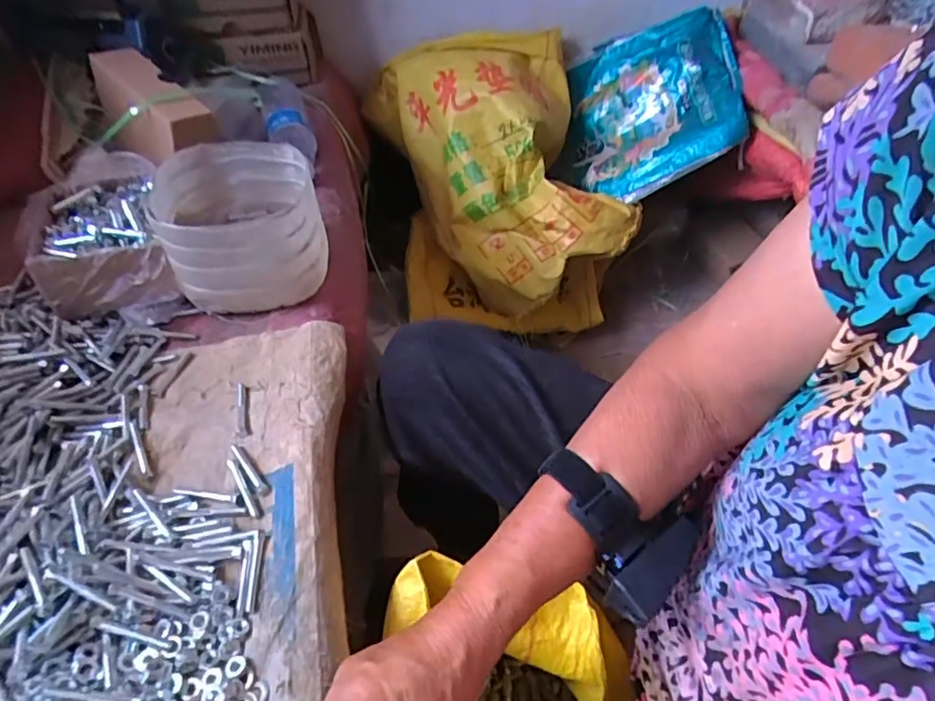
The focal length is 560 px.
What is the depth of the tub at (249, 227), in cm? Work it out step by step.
Opposite edges: (149, 225), (324, 225)
True size ≈ 19.0 cm
Apparent size = 324 − 149 = 175 px
Depth = focal length × true size ÷ apparent size = 560 × 19.0 ÷ 175 = 60.8 cm
